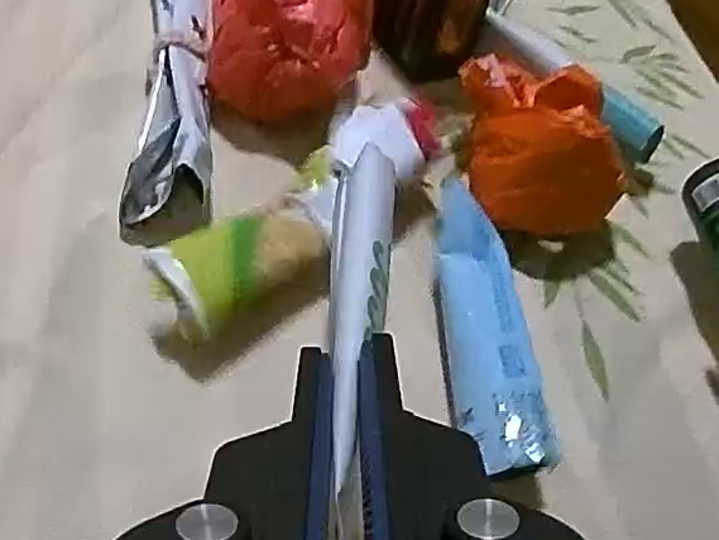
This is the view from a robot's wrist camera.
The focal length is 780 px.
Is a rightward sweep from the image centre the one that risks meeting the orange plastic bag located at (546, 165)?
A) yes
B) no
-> A)
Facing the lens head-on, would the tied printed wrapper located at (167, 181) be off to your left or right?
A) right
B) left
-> A)
